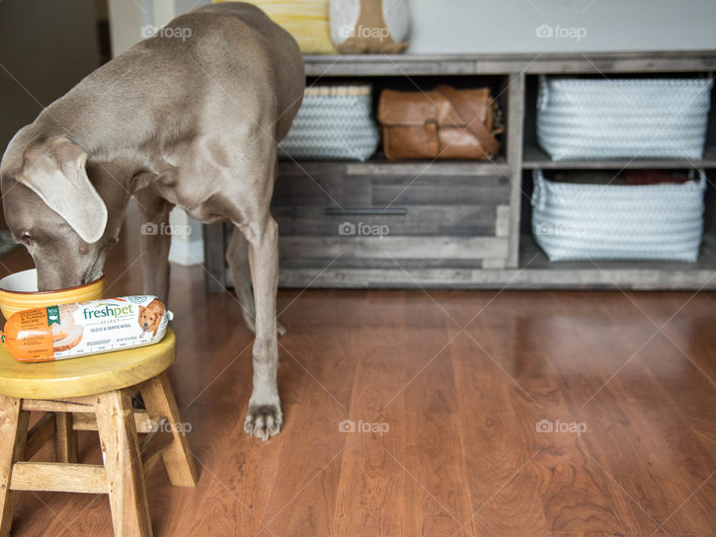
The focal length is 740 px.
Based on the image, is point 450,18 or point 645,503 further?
point 450,18

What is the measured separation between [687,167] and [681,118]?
0.59 ft

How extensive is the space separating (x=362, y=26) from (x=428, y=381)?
147 cm

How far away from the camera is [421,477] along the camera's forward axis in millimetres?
1616

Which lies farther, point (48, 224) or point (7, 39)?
point (7, 39)

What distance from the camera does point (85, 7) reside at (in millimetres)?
6490

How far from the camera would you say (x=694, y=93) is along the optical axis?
2.69m

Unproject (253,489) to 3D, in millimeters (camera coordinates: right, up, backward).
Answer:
(-222, -467, -1573)

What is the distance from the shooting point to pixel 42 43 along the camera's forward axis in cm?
580

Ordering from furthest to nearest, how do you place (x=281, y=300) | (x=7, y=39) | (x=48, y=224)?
(x=7, y=39) → (x=281, y=300) → (x=48, y=224)

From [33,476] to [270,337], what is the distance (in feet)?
2.14

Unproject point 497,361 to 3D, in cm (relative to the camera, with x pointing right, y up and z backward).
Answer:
(41, -28, -221)

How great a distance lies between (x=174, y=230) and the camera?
3.23m

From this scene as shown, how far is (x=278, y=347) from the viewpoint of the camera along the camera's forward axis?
2327 mm

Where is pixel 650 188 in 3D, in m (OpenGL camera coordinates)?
(1.08, 0.30, -2.74)

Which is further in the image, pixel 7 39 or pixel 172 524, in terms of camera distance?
pixel 7 39

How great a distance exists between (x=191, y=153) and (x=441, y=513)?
923mm

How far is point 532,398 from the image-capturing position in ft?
6.49

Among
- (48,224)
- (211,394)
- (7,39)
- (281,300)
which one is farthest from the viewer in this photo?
(7,39)

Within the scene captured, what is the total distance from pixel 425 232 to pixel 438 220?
69mm

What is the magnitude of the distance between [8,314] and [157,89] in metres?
0.54

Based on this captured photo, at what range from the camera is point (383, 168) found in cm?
273

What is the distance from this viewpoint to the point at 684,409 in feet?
6.29
